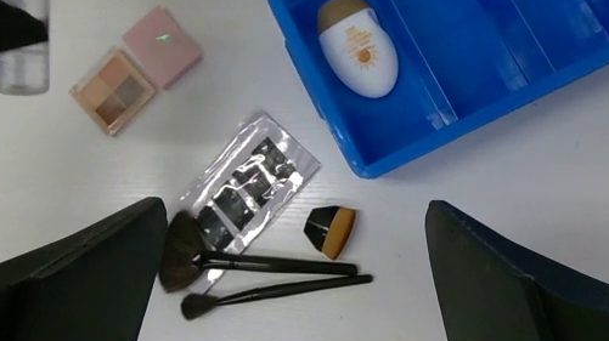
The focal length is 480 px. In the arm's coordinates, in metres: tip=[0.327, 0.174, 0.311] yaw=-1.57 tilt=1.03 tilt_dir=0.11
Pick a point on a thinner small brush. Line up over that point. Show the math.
Thinner small brush: pixel (195, 305)
Going straight down, the gripper lands at: (367, 218)
Gap right in the picture ≈ -0.158 m
Gap up in the picture ≈ -0.080 m
Picture right, in the arm's axes = (cos(yaw), sin(yaw)) = (cos(-1.57), sin(-1.57)) = (0.001, -1.000)
Picture up, in the arm's axes = (-sin(yaw), cos(yaw)) = (1.000, 0.001)
Move = gap right × picture right + gap up × picture up = -0.158 × (0.001, -1.000) + (-0.080) × (1.000, 0.001) = (-0.080, 0.158) m
Target = tip + move = (0.327, 0.174) + (-0.080, 0.158) = (0.247, 0.332) m
Length of the move = √((-0.080)² + 0.158²) = 0.177 m
Lined up to begin with (within 0.02 m)? 0.177 ≥ 0.02, so no
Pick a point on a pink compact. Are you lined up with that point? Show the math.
Pink compact: pixel (157, 40)
Going straight down, the gripper lands at: (367, 218)
Gap right in the picture ≈ -0.207 m
Gap up in the picture ≈ 0.177 m
Picture right, in the arm's axes = (cos(yaw), sin(yaw)) = (cos(-1.57), sin(-1.57)) = (0.001, -1.000)
Picture up, in the arm's axes = (-sin(yaw), cos(yaw)) = (1.000, 0.001)
Move = gap right × picture right + gap up × picture up = -0.207 × (0.001, -1.000) + 0.177 × (1.000, 0.001) = (0.177, 0.207) m
Target = tip + move = (0.327, 0.174) + (0.177, 0.207) = (0.504, 0.381) m
Length of the move = √(0.177² + 0.207²) = 0.272 m
Lined up (within 0.02 m)? 0.272 ≥ 0.02, so no
